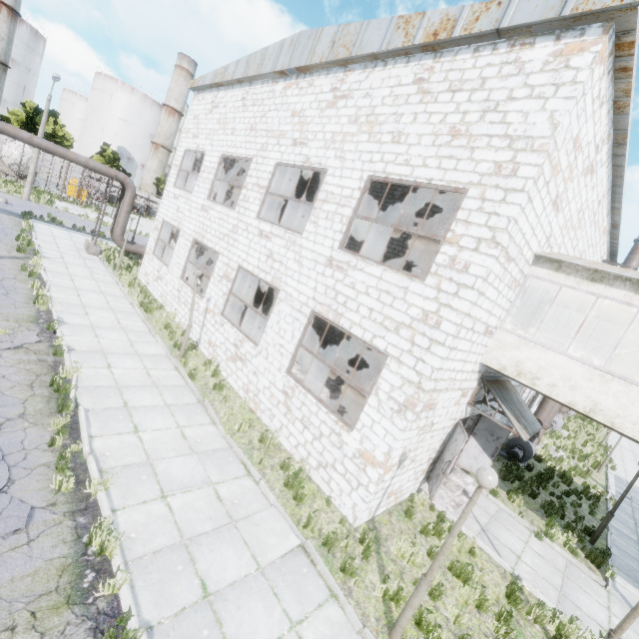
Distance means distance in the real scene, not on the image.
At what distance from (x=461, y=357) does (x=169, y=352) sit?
381 inches

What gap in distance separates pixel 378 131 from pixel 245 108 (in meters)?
7.97

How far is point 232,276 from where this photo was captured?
12430 millimetres

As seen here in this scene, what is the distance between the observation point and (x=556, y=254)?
28.2ft

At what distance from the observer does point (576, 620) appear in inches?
278

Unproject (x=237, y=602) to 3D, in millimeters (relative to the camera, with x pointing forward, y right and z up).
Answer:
(4980, -1284, -4412)

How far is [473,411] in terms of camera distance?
10.4 metres

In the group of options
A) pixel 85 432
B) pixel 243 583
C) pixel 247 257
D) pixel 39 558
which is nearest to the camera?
pixel 39 558

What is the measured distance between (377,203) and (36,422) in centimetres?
1875

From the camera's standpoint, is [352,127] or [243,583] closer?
[243,583]

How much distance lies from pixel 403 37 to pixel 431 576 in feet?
38.2

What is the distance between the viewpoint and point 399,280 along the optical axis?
24.7 ft

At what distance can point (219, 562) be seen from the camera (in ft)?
17.9

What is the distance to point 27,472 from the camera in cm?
557

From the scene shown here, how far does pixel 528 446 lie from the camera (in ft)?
50.6

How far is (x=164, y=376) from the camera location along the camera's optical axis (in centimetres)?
1020

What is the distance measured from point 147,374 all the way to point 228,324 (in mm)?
3274

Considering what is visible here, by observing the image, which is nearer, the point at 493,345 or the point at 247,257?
the point at 493,345

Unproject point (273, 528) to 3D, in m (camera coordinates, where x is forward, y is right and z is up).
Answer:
(6.43, -0.93, -4.21)

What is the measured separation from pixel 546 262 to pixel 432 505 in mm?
7294

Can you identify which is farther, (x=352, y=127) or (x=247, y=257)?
(x=247, y=257)

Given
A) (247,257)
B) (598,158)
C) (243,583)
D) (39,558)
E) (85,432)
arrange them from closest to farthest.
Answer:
1. (39,558)
2. (243,583)
3. (85,432)
4. (598,158)
5. (247,257)

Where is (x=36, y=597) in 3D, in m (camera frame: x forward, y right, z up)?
(4.11, -3.64, -3.57)
